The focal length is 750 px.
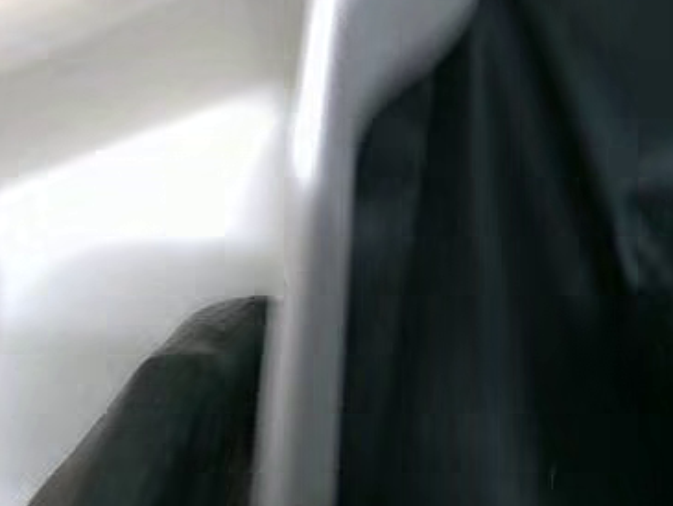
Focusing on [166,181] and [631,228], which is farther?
[166,181]

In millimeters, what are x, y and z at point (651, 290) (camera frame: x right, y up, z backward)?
(41, -5, -91)

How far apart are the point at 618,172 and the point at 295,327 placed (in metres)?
0.055

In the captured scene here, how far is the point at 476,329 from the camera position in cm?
10.1

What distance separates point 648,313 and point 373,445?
0.127 feet

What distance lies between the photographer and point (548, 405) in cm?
9.6

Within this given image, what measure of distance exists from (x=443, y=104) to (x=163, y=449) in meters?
0.074

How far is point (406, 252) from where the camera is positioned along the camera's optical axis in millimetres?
107

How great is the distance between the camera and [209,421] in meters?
0.070

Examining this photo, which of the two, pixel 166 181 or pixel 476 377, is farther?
pixel 166 181

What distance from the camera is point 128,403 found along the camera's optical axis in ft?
0.230

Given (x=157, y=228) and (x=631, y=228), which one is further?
(x=157, y=228)

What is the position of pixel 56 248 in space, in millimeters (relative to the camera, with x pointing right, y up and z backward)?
(-50, 1, -139)

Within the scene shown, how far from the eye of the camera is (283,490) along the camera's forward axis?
3.03 inches

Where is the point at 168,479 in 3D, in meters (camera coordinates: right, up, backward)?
(-0.014, -0.019, -0.064)

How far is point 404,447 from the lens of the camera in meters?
0.095

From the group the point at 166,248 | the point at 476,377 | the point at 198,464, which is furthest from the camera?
the point at 166,248

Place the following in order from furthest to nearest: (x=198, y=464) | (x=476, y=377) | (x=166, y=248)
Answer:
(x=166, y=248), (x=476, y=377), (x=198, y=464)

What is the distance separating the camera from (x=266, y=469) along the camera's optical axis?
7.6 cm

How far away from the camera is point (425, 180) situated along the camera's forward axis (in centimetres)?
11.2

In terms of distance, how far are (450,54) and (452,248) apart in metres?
0.035

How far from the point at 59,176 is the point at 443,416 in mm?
85
